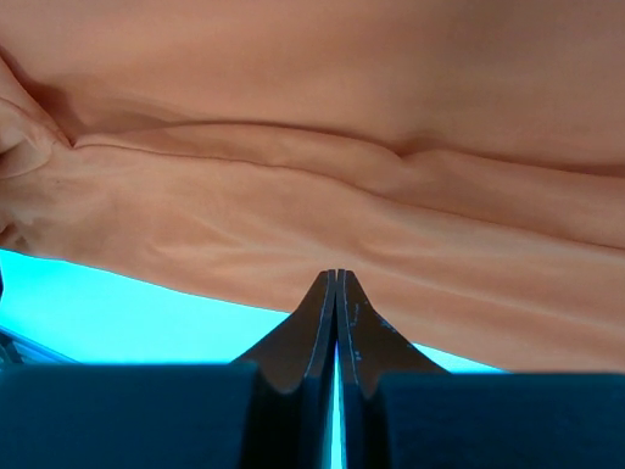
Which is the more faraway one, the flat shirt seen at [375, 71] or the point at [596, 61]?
the flat shirt seen at [375, 71]

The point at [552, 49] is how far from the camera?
14.3 cm

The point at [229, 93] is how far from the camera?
20.4 cm

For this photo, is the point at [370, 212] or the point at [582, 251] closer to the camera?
the point at [582, 251]

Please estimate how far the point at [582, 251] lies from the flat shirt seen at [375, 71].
10.5 cm

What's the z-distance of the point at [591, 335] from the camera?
20.4 cm

